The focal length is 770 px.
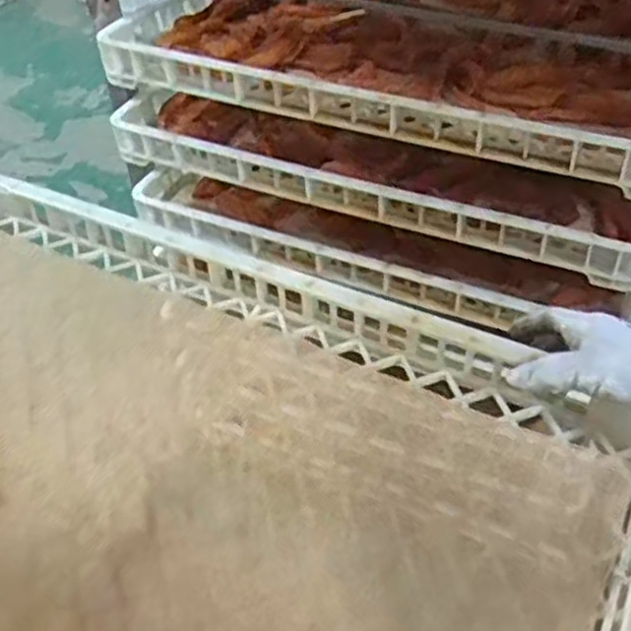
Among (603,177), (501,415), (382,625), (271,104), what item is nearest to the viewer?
(382,625)

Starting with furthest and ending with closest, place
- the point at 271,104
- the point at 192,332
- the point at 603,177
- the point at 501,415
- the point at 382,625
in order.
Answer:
the point at 271,104 > the point at 603,177 > the point at 192,332 > the point at 501,415 > the point at 382,625

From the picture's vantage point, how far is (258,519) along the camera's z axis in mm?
561

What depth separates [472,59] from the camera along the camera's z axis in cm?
85.8

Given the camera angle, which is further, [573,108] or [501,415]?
[573,108]

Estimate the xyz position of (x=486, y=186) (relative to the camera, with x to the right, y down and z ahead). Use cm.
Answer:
(21.0, -16.0, 92.8)

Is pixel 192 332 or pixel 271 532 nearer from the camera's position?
pixel 271 532

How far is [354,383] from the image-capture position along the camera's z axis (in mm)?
614

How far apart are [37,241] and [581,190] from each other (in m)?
0.59

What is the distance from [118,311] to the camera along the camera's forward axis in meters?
0.68

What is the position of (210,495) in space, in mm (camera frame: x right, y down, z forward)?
(-74, 123, 567)

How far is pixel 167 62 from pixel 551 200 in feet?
1.57

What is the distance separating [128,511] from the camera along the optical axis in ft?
1.83

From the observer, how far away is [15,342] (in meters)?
0.68

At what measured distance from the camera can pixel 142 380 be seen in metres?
0.63

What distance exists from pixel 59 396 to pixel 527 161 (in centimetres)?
49.3

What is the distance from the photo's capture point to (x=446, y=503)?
56.5 centimetres

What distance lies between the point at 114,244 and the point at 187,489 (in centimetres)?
26.3

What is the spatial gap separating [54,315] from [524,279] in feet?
1.85

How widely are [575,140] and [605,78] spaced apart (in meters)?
0.21

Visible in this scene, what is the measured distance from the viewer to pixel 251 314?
0.67 metres

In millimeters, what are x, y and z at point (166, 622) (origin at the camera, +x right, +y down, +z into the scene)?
(-95, 193, 529)

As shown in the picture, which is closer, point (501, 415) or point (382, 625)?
point (382, 625)
